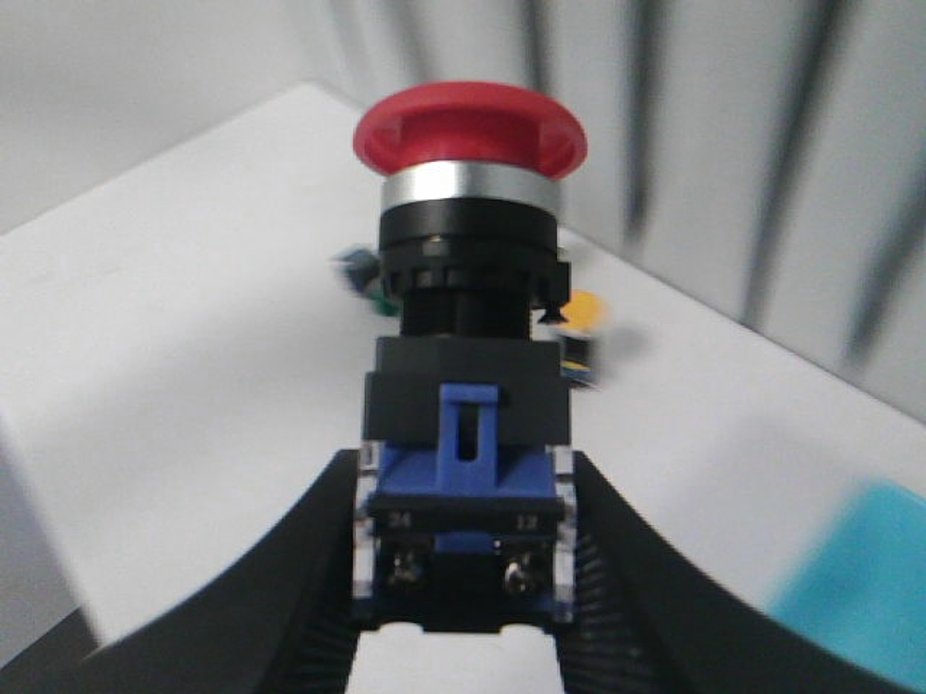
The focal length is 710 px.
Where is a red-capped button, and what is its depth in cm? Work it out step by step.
Location: (439, 122)
Edge pixels: (358, 126), (584, 131)
Apparent span = sqrt((584 - 358)**2 + (131 - 126)**2) = 226 px
Real span ~ 3.5 cm
Depth = focal length * real span / apparent span = 710 * 3.5 / 226 = 11.0 cm
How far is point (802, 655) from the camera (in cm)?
6.4
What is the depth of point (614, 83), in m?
0.517
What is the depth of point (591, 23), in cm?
49.4
